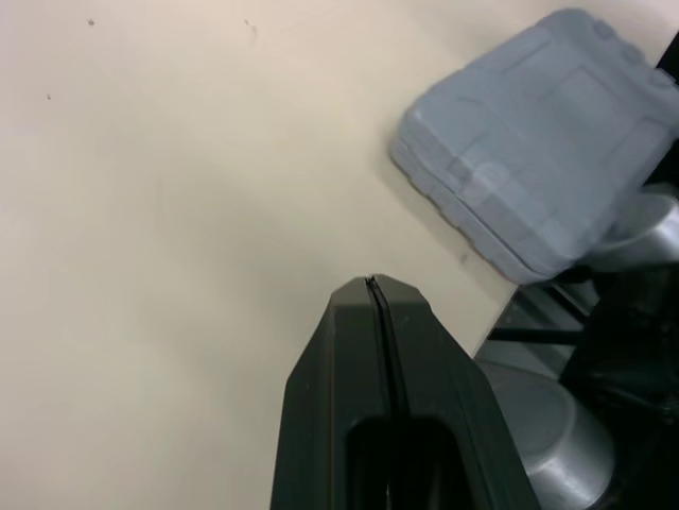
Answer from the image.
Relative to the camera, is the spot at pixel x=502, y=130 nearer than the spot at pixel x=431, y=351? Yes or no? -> no
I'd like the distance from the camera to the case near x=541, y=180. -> That's 205 mm.
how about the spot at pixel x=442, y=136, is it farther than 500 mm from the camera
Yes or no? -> no
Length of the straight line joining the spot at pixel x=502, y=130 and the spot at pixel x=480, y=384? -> 182 mm or so.
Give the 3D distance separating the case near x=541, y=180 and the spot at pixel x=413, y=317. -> Somewhere around 167 mm.
